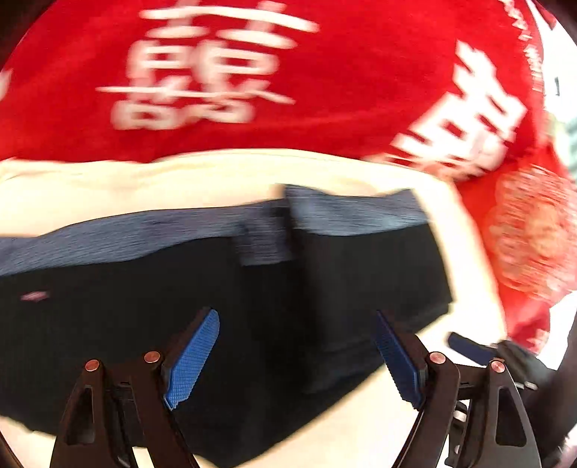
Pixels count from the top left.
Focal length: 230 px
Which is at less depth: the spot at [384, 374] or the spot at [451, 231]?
It looks like the spot at [384, 374] is nearer.
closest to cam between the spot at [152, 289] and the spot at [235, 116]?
The spot at [152, 289] is closer to the camera.
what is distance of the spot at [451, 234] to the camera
Depth: 364 mm.
